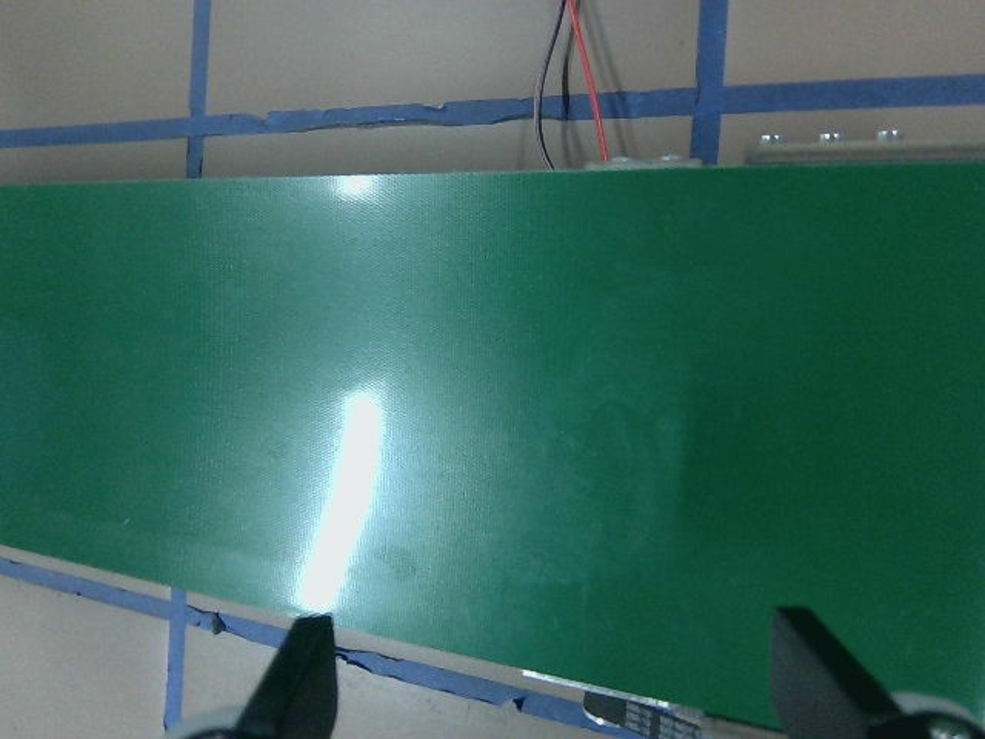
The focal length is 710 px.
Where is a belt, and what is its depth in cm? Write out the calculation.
Pixel: (345, 491)
Edges: (492, 174), (492, 661)
Span in pixels = 661 - 174 = 487 px
True span ≈ 14.7 cm
Distance = focal length × true span / span in pixels = 710 × 14.7 / 487 = 21.4 cm
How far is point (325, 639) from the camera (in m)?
0.14
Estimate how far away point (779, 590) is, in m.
0.19
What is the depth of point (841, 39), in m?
0.24
